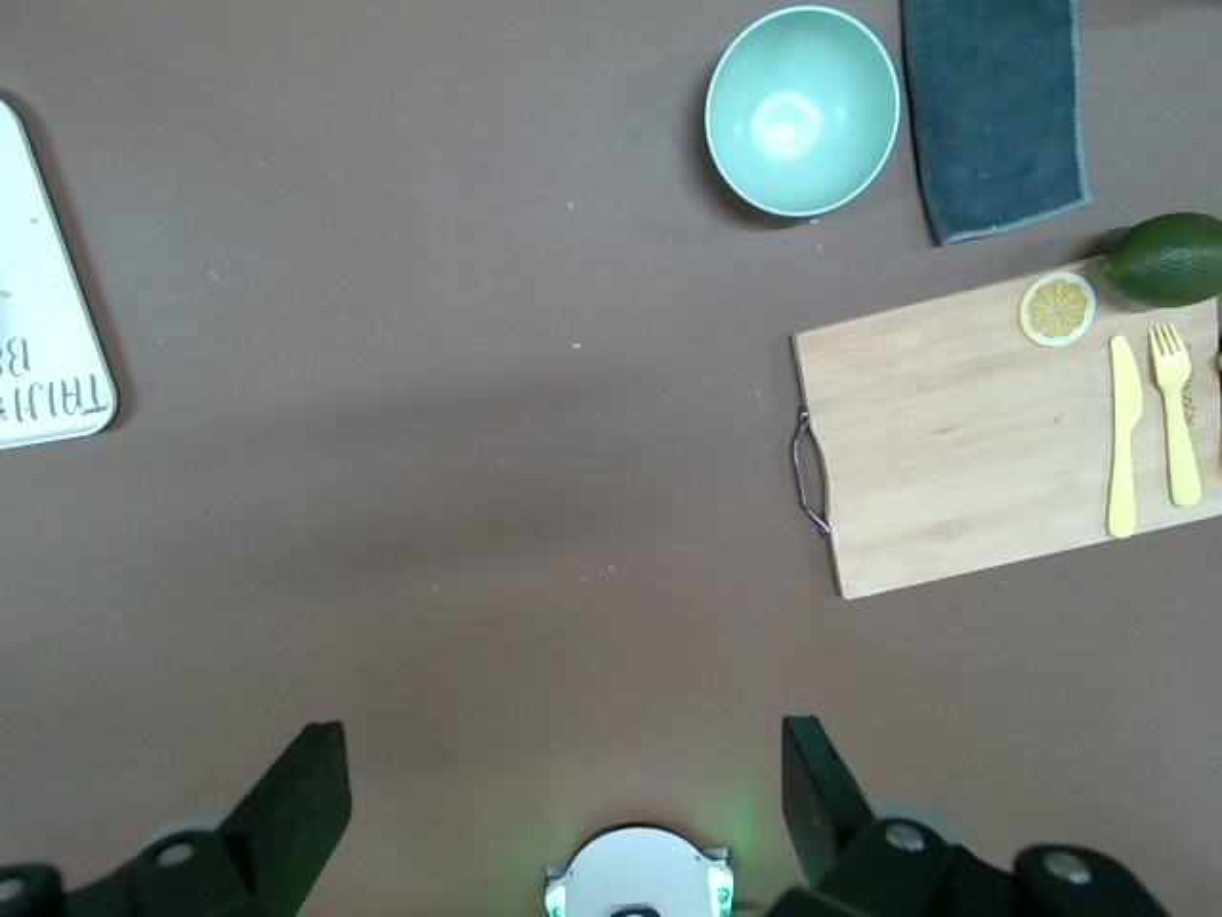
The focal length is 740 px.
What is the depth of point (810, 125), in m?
0.545
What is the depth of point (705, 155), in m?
0.555
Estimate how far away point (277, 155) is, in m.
0.555
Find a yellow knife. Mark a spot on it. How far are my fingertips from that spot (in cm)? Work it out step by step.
Where the fingertips would meet: pixel (566, 730), depth: about 16.4 cm
Yellow knife: pixel (1127, 383), depth: about 59.5 cm
Ahead = object depth - fingertip depth = 59.5 - 16.4 = 43.1 cm
Right of the fingertips: about 42.7 cm
Down from the fingertips: about -12.3 cm
Distance = sqrt(ahead^2 + right^2 + down^2) = sqrt(43.1^2 + 42.7^2 + (-12.3)^2) = 61.9 cm
